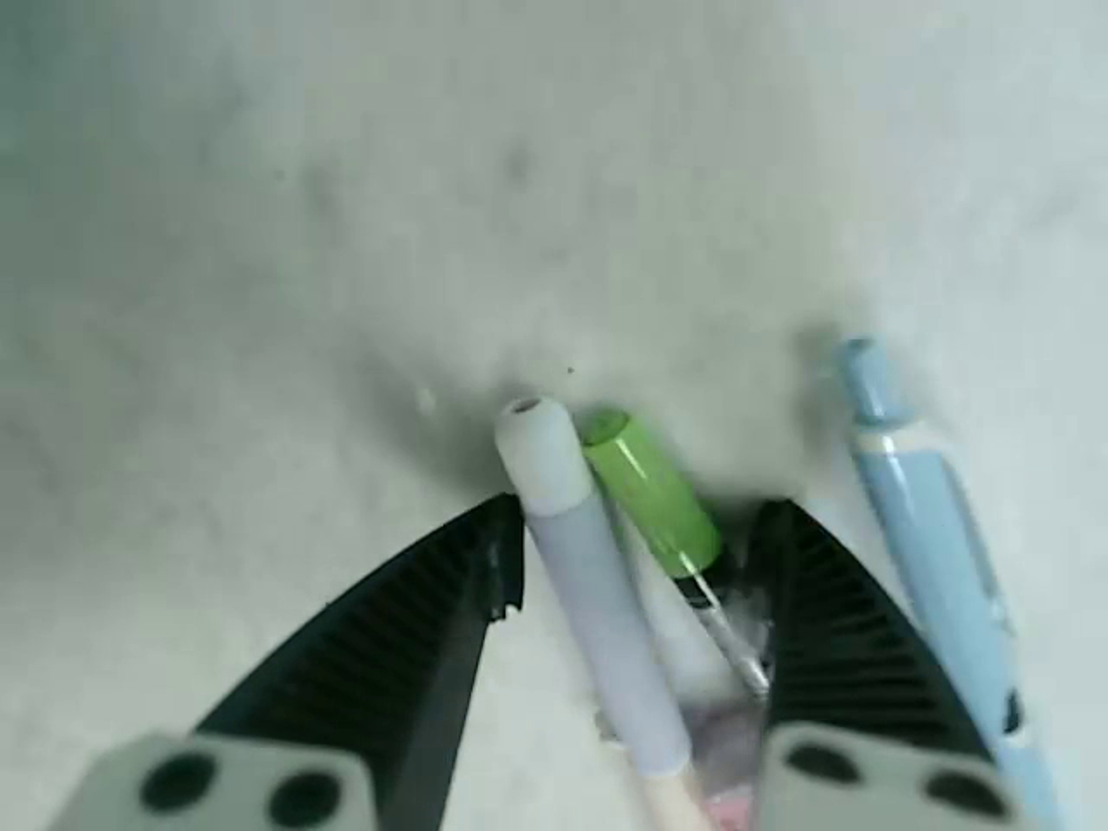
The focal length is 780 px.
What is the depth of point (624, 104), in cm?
9.9
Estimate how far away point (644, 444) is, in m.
0.119
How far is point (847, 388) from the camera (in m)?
0.113
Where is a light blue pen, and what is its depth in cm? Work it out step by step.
Position in the image: (913, 489)
Edge pixels: (912, 601), (991, 571)
Span in the image = sqrt((991 - 912)**2 + (601 - 571)**2) = 85 px
Actual span ~ 1.3 cm
Depth = focal length * actual span / span in the image = 780 * 1.3 / 85 = 11.9 cm
